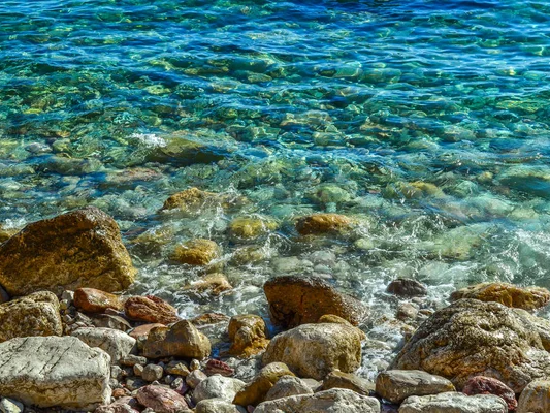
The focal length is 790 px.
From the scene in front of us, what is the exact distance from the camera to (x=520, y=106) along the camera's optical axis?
14362 mm

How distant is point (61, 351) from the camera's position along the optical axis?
636 cm

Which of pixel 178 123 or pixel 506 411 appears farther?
pixel 178 123

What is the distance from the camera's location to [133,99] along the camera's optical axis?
15084 millimetres

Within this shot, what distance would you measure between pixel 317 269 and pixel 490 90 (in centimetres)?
728

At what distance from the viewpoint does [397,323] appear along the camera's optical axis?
8227 millimetres

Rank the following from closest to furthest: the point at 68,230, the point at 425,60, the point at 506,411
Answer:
the point at 506,411 < the point at 68,230 < the point at 425,60

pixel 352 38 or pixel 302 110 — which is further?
pixel 352 38

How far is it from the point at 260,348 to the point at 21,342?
7.56 ft

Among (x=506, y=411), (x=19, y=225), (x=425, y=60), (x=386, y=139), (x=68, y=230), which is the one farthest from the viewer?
(x=425, y=60)

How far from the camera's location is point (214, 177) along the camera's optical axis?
476 inches

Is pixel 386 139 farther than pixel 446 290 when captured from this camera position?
Yes

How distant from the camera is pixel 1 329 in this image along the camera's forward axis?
24.5 feet

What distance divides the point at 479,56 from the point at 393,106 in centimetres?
380

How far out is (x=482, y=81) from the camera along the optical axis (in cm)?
1557

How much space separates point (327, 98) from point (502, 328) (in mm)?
8553

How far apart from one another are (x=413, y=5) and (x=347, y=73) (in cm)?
579

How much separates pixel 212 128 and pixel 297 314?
20.1 ft

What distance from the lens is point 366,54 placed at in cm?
1720

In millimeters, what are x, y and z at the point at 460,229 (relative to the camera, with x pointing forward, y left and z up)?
(10408, -2434, -304)

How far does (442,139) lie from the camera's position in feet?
43.3

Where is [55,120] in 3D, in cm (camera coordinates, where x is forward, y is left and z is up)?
(1426, 395, 155)

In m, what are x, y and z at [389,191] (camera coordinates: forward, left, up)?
(11.50, -1.66, 0.22)
